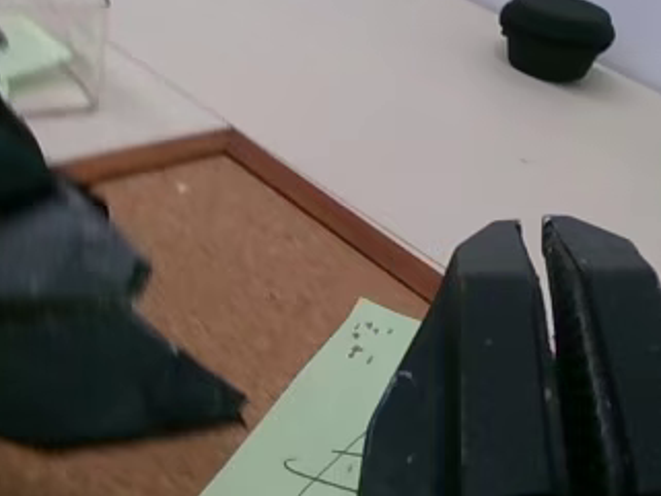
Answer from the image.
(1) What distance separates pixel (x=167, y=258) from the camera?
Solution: Approx. 30.5 cm
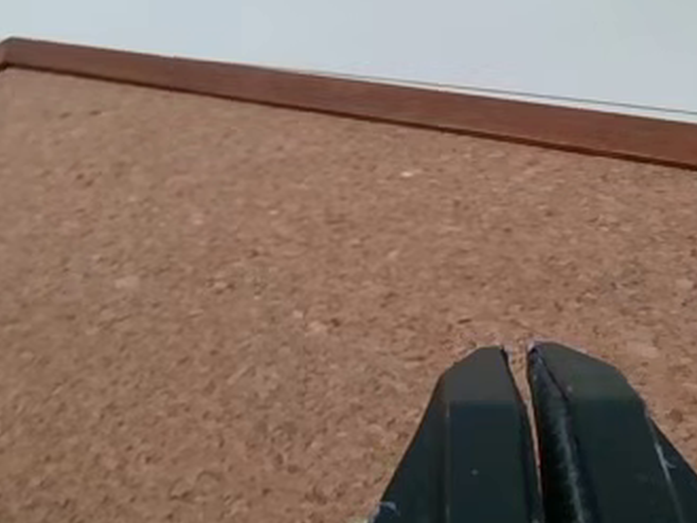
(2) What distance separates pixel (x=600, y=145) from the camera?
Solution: Approx. 20.9 cm
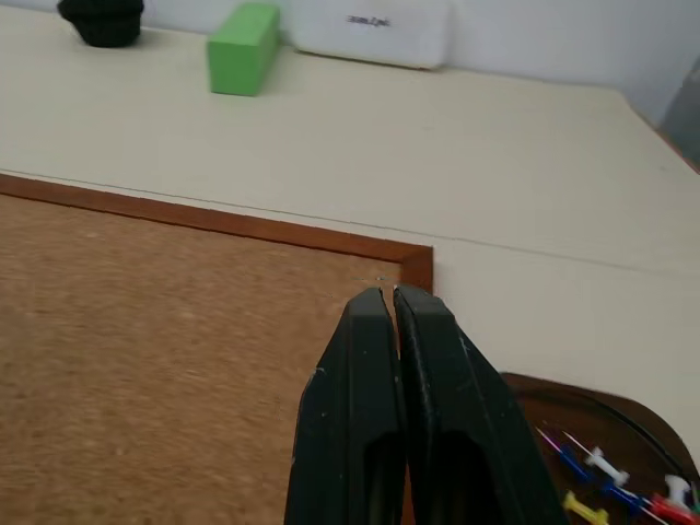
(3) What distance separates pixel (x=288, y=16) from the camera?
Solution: Approx. 55.2 cm
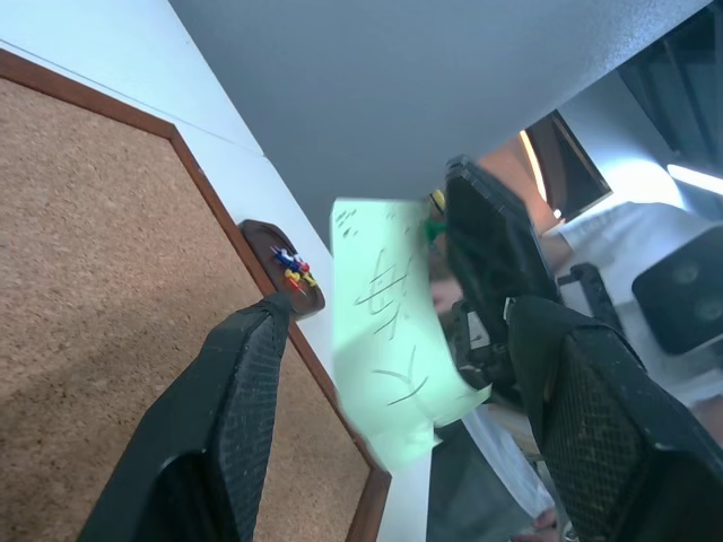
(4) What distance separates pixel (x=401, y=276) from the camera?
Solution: Approx. 14.0 cm
